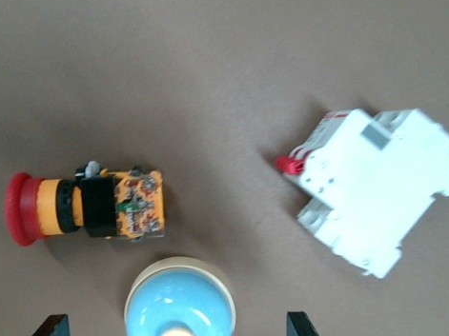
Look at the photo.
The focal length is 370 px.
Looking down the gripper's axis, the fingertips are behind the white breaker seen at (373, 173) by 0.020 m.
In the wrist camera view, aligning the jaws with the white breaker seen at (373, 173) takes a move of 0.093 m right and 0.063 m up.
